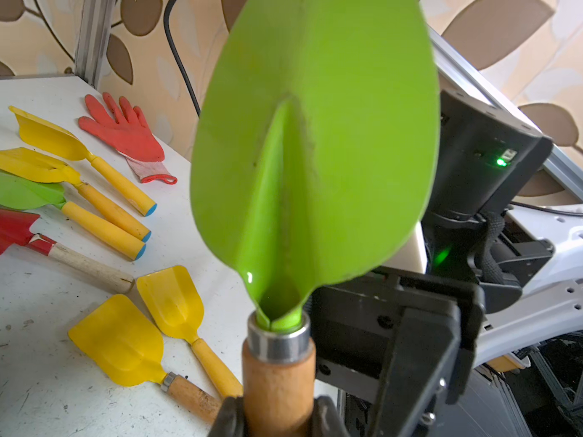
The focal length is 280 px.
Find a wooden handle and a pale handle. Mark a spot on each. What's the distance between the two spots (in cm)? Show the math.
Wooden handle: at (277, 400), depth: about 7.7 cm
Pale handle: at (103, 230), depth: about 36.6 cm
Offset in the image plane: about 23.5 cm
Depth offset = 36.6 - 7.7 = 28.9 cm
Straight-line distance = sqrt(offset in the image plane^2 + depth offset^2) = sqrt(23.5^2 + 28.9^2) = 37.2 cm
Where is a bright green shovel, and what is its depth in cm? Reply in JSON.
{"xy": [8, 190], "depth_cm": 33.1}
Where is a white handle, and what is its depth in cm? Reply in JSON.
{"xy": [117, 279], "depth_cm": 33.5}
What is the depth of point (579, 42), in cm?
43.1
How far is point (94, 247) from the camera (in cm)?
36.5
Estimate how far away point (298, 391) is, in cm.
7.8
